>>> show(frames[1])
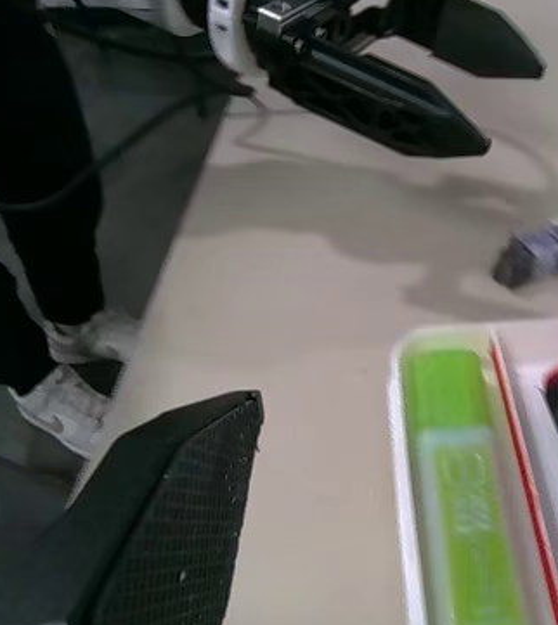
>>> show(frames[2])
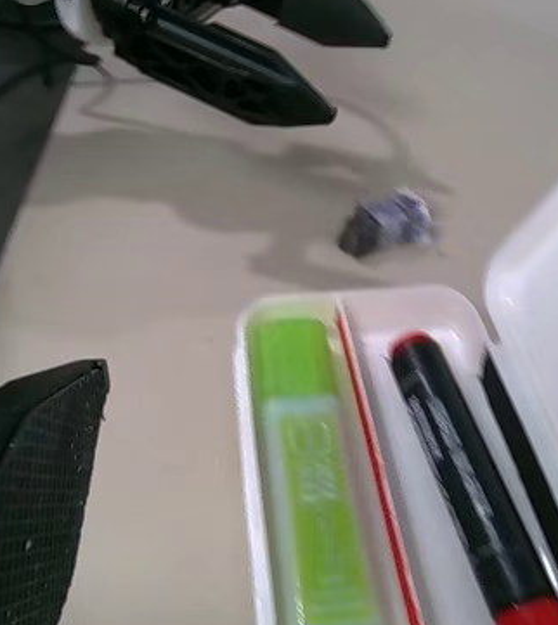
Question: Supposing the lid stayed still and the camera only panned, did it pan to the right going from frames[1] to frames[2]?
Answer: yes

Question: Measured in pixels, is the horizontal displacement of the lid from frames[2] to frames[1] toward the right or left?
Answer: right

